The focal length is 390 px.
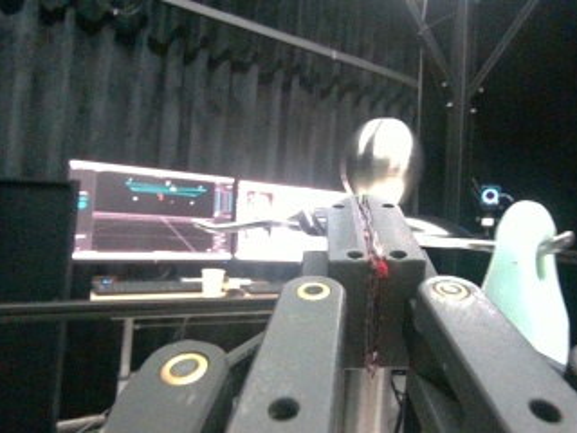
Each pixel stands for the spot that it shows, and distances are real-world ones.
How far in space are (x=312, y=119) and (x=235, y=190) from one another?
0.850m

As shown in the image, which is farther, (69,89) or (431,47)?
(69,89)

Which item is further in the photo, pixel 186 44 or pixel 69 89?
pixel 186 44

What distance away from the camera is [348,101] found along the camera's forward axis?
7.847ft

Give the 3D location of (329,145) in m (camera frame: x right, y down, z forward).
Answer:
(0.247, -0.427, 2.341)

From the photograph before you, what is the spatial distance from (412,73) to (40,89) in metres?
2.115

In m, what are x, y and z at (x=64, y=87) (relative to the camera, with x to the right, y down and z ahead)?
(-0.961, -0.556, 1.766)

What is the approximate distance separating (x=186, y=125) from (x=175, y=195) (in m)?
0.568

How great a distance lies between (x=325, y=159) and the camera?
2329mm

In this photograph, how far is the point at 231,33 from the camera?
2.072 metres

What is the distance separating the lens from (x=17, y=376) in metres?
1.491

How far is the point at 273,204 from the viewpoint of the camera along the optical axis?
5.711 feet

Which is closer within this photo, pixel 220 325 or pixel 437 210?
pixel 437 210

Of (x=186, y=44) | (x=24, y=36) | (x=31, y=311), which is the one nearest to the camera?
(x=31, y=311)

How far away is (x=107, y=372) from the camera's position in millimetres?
1854

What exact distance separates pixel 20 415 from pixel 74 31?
5.086 feet

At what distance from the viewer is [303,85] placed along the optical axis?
2261 millimetres

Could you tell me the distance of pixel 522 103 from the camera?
1319mm

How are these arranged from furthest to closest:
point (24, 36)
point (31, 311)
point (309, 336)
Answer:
point (24, 36), point (31, 311), point (309, 336)

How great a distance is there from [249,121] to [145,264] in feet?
3.119

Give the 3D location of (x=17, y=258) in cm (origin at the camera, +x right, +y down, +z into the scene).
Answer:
(-96.3, 15.1, 147.8)

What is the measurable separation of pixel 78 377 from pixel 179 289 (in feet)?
2.693

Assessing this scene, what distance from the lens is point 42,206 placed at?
144.8cm
